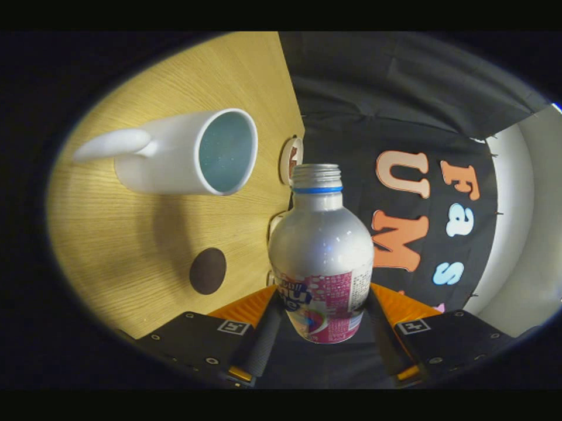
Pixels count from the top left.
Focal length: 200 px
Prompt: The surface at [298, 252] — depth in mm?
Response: It's roughly 93 millimeters from the lens.

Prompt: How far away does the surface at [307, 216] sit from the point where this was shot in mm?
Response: It's roughly 101 millimeters from the lens.

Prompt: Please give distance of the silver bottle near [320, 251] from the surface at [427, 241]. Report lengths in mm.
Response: It's about 899 millimeters.

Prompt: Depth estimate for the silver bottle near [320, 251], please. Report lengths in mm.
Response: Looks like 89 millimeters.

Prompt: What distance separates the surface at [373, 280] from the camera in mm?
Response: 730 millimeters.

